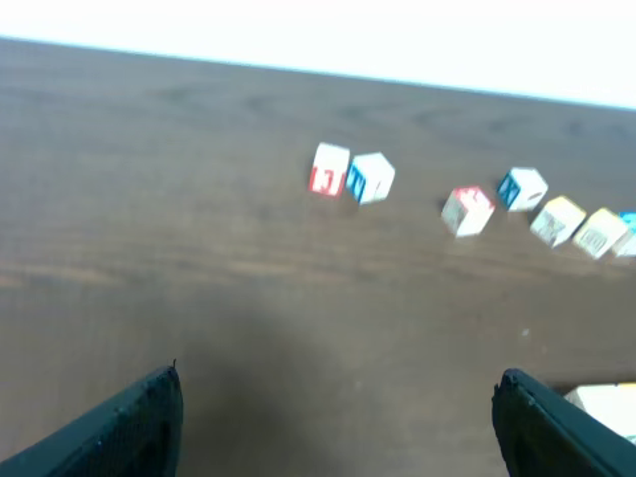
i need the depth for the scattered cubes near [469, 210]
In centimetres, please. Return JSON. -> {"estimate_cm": 36.7}
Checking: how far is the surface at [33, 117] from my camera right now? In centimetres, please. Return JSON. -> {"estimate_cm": 40.3}
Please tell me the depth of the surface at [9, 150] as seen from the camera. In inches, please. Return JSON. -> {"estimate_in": 14.5}
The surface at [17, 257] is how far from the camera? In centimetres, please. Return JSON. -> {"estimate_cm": 29.7}
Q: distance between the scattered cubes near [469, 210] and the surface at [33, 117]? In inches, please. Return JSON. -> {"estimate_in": 15.8}
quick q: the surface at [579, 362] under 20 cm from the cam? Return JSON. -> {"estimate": false}
